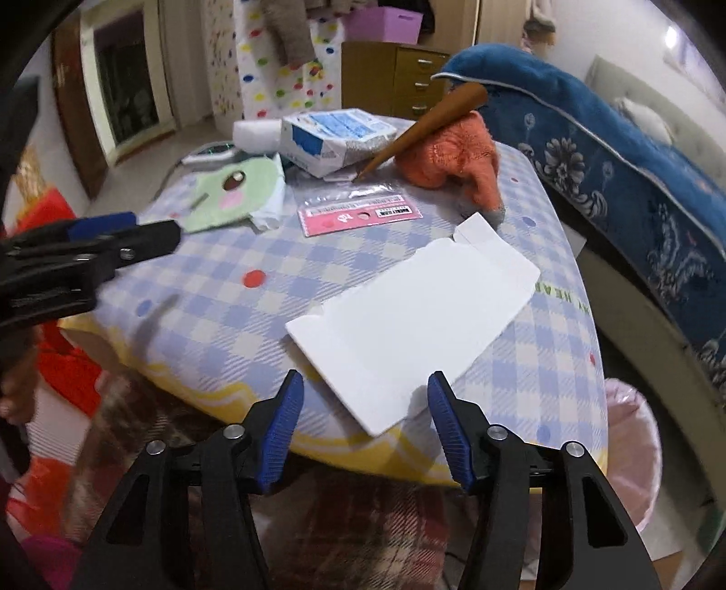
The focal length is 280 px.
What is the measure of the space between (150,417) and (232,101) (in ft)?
5.612

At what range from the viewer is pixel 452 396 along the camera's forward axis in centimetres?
9.7

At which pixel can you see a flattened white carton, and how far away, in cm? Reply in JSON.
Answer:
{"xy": [418, 318], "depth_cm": 15.6}

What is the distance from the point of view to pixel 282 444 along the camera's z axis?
83 millimetres

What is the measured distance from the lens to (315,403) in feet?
0.409

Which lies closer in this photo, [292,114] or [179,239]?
[179,239]

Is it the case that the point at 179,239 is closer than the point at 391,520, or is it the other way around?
the point at 179,239

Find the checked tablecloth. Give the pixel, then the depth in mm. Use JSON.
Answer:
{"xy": [218, 313], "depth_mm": 151}

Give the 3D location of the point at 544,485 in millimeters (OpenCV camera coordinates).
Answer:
(55, 55, 60)

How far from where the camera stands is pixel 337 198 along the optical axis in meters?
0.227

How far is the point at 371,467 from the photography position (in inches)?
4.49

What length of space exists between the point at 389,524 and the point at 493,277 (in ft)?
0.633

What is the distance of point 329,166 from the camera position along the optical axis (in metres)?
0.225

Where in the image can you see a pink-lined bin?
(631, 445)

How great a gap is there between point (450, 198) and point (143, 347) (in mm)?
276

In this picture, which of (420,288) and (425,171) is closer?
(420,288)

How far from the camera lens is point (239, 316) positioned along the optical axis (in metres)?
0.151

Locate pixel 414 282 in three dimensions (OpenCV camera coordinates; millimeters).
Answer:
(29, -16, 171)

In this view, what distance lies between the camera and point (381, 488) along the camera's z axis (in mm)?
186

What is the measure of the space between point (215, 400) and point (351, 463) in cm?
7.7
